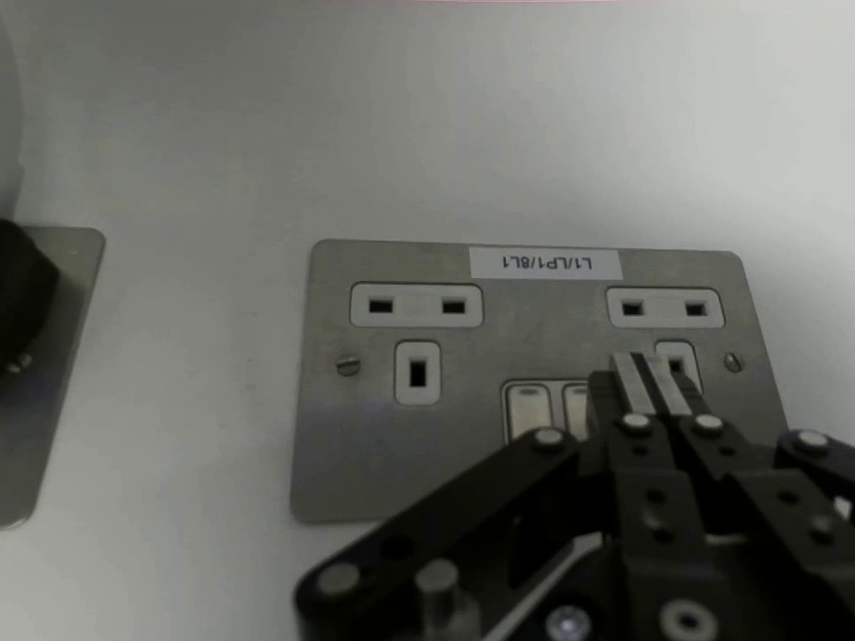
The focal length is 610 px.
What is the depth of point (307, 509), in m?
0.157
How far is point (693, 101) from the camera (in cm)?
25.0
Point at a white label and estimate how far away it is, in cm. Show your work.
Pixel: (524, 263)
Opposite edges: (470, 262), (620, 265)
Apparent span = √((620 - 470)² + (265 - 262)²) = 150 px
True span ≈ 5.1 cm
Depth = focal length × true span / apparent span = 610 × 5.1 / 150 = 20.7 cm
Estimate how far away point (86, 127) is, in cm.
19.9
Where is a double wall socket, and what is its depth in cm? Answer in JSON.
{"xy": [460, 335], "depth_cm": 18.7}
